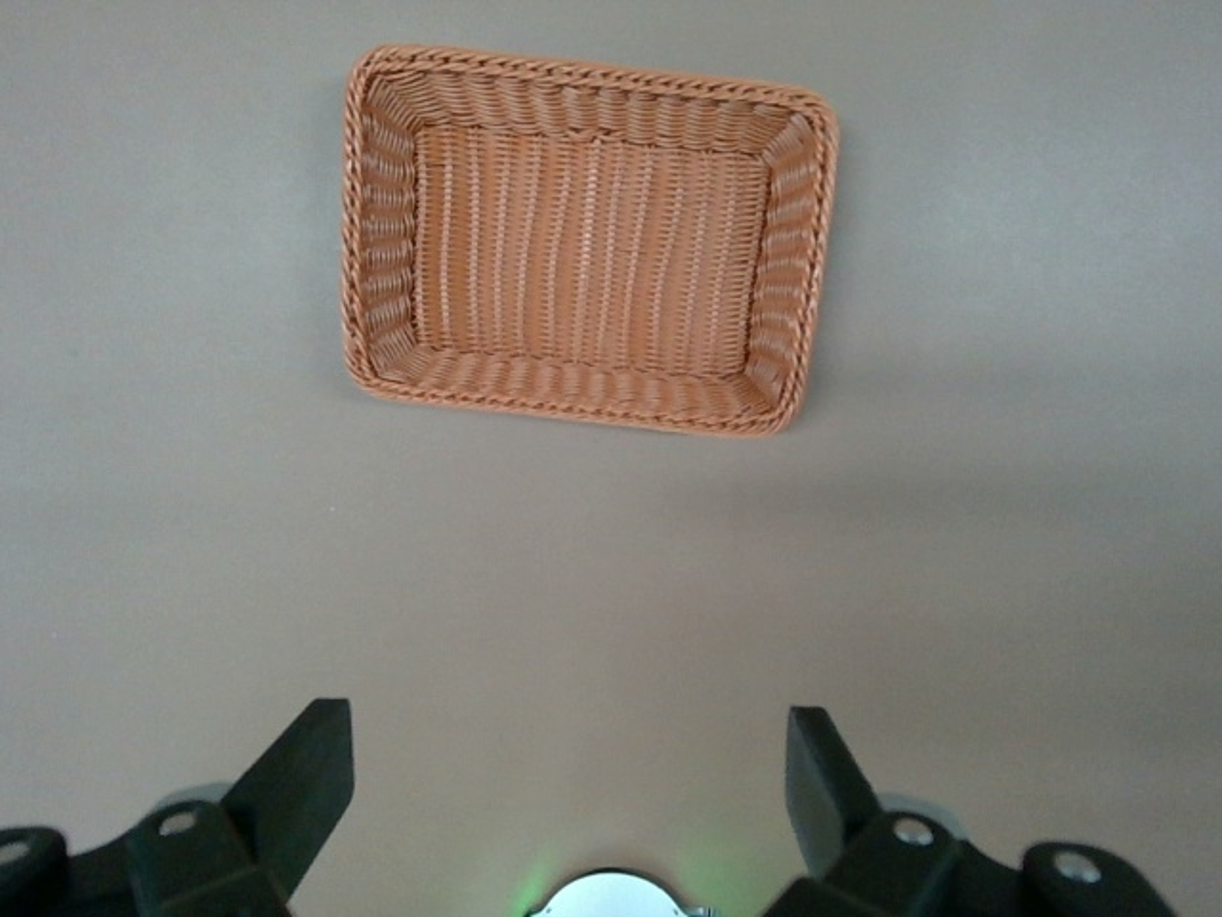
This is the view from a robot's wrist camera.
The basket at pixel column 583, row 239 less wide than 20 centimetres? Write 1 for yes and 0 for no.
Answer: 0
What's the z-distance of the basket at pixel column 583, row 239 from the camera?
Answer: 583 millimetres
